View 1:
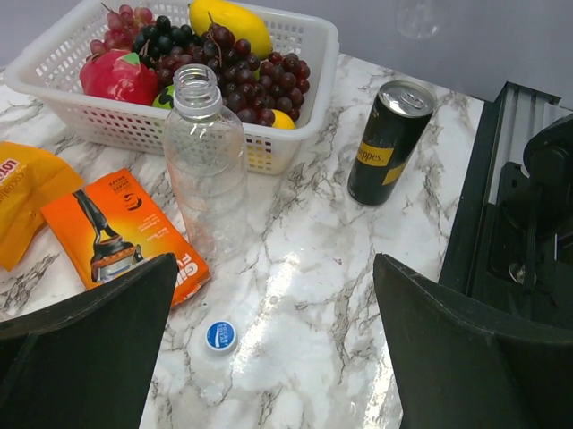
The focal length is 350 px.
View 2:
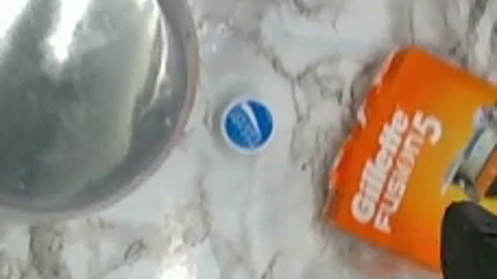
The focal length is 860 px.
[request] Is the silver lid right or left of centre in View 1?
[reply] right
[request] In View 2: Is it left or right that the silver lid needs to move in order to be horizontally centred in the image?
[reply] right
